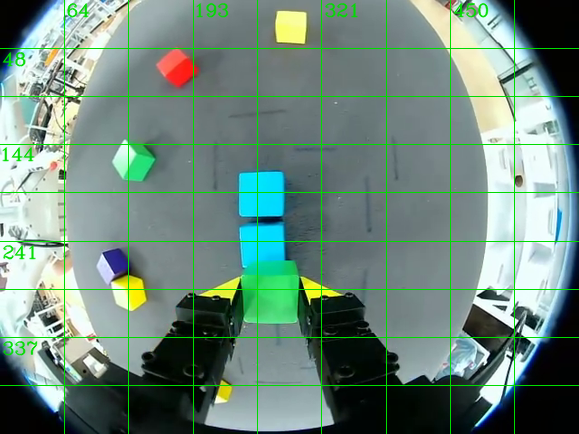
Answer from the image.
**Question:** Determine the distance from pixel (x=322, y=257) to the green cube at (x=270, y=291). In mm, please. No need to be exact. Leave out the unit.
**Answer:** 74

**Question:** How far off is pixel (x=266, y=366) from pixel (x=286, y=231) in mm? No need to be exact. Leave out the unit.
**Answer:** 164

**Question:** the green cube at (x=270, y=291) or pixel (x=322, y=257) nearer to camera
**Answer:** green cube at (x=270, y=291)

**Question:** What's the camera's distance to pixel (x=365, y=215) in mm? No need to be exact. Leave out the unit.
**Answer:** 150

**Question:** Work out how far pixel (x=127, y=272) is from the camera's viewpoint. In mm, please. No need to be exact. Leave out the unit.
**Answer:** 170

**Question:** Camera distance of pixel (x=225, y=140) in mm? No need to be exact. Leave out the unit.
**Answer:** 156

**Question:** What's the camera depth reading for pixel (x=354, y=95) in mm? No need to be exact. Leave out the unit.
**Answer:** 144

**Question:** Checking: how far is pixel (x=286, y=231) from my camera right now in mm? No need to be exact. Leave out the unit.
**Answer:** 156

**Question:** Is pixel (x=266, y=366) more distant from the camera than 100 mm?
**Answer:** yep

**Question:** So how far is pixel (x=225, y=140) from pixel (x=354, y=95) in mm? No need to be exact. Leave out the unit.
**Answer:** 126

